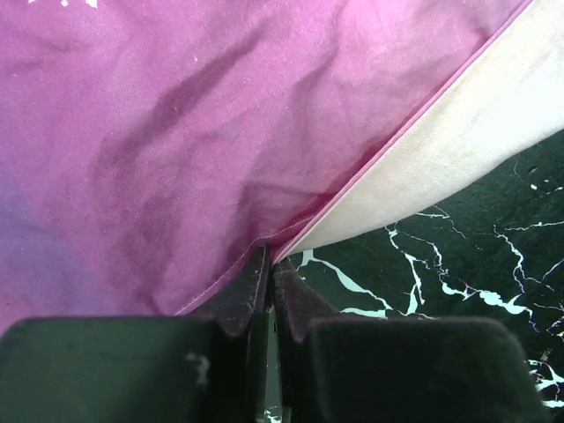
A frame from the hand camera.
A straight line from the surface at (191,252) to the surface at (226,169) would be 0.038 meters long.
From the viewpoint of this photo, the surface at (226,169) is 0.124 meters away.
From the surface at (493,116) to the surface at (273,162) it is 0.076 meters.
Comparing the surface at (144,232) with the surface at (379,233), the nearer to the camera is the surface at (144,232).
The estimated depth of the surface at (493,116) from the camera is 0.116 meters.
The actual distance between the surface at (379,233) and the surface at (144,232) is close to 0.133 meters.
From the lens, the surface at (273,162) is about 0.123 meters away.
